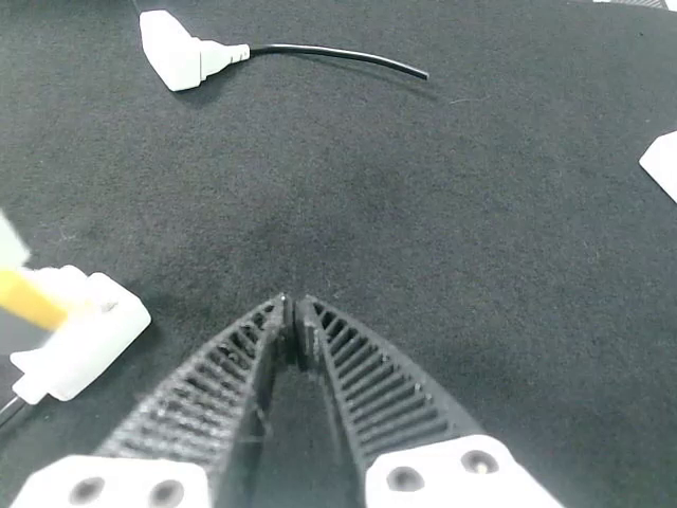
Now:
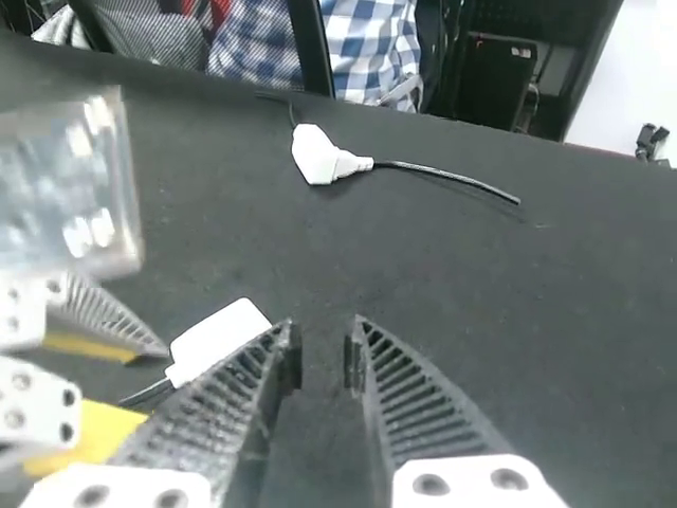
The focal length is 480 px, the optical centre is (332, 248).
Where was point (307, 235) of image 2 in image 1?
[176, 162]
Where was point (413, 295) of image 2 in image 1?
[314, 217]
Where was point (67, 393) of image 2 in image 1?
out of view
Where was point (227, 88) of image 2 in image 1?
out of view
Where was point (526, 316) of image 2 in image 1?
[446, 218]
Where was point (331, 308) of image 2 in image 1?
[217, 253]
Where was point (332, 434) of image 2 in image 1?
hidden
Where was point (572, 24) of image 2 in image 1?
out of view
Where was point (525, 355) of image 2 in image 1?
[448, 265]
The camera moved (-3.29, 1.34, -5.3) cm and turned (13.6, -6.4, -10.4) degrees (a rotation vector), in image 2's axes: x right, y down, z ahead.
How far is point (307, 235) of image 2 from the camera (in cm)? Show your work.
In image 1: (176, 162)
Lens distortion: small
Corrected for the turn = (176, 162) rotated by (-13.6, 6.4, 10.4) degrees = (243, 256)
Parallax in x = 243 - 307 = -64 px
Pixels from centre = 243 - 332 = -89 px
Depth = (focal length * move right - pixels from centre * move ahead) / parallax = (480 * (-3.29) - (-89) * (-5.3)) / (-64) = (-1579.2 - 471.7) / (-64) = -2050.9 / (-64) = 32.0 cm
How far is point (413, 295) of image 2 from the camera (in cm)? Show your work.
In image 1: (314, 217)
Lens distortion: small
Corrected for the turn = (314, 217) rotated by (-13.6, 6.4, 10.4) degrees = (363, 333)
Parallax in x = 363 - 413 = -50 px
Pixels from centre = 363 - 332 = 31 px
Depth = (focal length * move right - pixels from centre * move ahead) / parallax = (480 * (-3.29) - 31 * (-5.3)) / (-50) = (-1579.2 - (-164.3)) / (-50) = -1414.9 / (-50) = 28.3 cm
